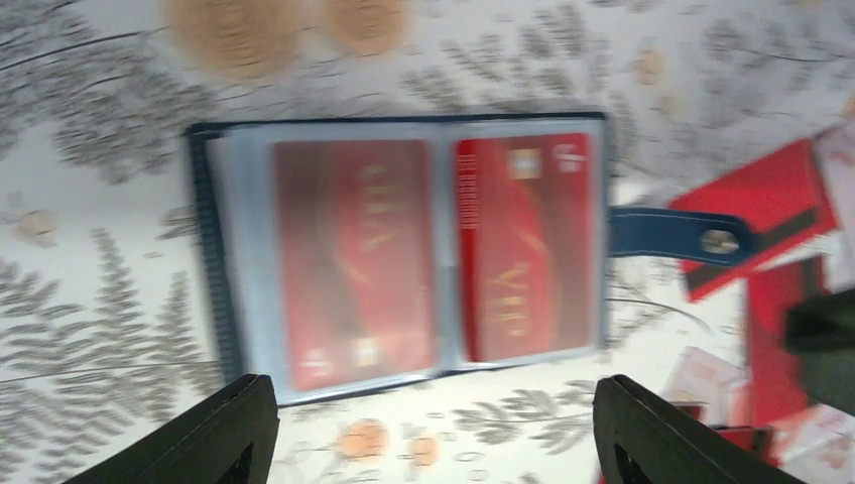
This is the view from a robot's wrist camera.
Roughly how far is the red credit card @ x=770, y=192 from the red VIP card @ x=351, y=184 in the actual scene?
203 millimetres
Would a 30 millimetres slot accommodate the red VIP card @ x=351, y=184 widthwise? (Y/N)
N
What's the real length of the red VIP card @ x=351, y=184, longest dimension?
84 millimetres
